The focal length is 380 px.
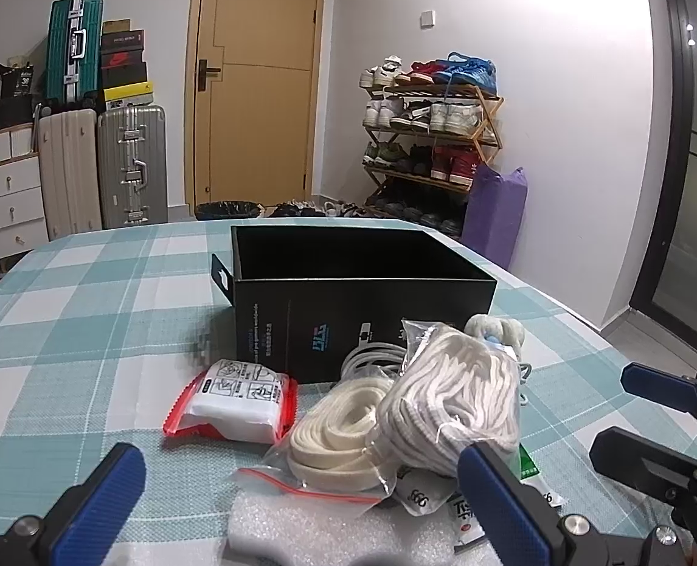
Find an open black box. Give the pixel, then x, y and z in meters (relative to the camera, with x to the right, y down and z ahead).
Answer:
(354, 292), at (0.004, 0.005, 0.220)

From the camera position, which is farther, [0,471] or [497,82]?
[497,82]

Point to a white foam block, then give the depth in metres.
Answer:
(336, 541), 0.116 metres

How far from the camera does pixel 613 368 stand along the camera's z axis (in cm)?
31.2

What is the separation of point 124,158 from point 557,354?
6.152ft

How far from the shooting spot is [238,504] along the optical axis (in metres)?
0.125

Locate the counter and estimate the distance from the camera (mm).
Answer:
[62, 310], 280 mm

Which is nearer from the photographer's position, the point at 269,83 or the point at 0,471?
the point at 0,471

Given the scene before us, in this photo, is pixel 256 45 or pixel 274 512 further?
pixel 256 45

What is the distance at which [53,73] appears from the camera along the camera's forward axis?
1.155 metres

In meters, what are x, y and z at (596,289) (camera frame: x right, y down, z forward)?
(1.010, -0.012, 1.272)

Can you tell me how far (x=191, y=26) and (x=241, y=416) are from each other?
99.48 inches

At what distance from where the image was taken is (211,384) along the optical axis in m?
0.188

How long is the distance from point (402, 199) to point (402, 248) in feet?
5.079

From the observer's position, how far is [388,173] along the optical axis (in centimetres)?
179.0

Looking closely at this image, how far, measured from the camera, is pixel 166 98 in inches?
75.69

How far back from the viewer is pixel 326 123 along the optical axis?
261.1 cm

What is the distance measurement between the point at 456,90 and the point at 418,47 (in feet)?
2.041

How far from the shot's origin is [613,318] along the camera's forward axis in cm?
137.7

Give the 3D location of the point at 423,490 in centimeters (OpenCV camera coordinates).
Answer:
(3.2, 8.0, 13.0)
